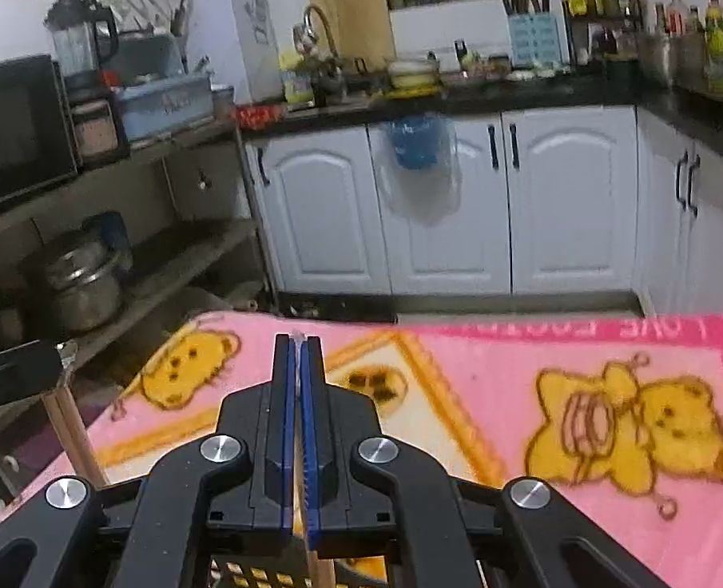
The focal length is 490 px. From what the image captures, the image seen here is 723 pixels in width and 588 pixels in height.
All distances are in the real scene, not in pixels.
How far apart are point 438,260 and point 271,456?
1.530m

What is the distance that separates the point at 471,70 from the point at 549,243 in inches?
25.48

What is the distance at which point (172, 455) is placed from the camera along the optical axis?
0.254 ft

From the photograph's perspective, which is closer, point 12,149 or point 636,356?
point 636,356

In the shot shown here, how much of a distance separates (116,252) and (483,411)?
37.08 inches

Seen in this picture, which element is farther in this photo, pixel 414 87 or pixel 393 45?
pixel 393 45

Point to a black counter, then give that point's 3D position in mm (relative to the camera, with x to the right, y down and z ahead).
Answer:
[541,93], at (523, -541, 1236)

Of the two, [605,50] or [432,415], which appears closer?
[432,415]

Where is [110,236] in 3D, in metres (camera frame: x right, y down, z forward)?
(-0.632, -0.136, 1.120)

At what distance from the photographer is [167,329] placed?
1.306 metres

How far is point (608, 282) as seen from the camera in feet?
4.727

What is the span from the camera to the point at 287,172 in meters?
1.570

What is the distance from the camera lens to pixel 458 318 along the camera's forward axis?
1.636m

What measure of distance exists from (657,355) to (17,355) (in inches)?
22.57

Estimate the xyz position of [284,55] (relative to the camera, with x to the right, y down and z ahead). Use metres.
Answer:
(-0.308, -0.994, 1.861)

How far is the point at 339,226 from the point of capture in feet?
5.299

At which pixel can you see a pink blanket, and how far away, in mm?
(581, 369), 495 mm

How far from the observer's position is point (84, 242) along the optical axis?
0.996 meters

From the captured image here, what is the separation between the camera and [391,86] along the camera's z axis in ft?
5.540
